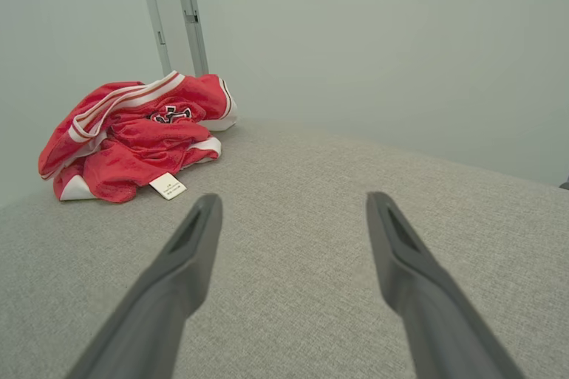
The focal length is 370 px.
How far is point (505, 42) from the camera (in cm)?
59.4
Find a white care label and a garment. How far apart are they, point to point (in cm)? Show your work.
White care label: at (171, 188), depth ≈ 41.0 cm
Garment: at (134, 134), depth ≈ 42.0 cm
Gap across the image ≈ 7.7 cm
Depth gap = 42.0 - 41.0 = 1.0 cm
Distance = √(gap across the image² + depth gap²) = √(7.7² + 1.0²) = 7.8 cm
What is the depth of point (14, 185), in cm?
85.0
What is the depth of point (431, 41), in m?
0.673
